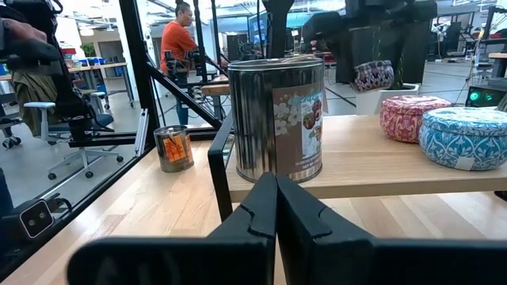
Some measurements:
[request] What's the grasp width for the holder in centimetres? No need to be exact. Spell it out.
[reply] Four centimetres
[request] Check the length of the holder. Report lengths in centimetres. No need to be exact. Spell it out.
[reply] Six centimetres
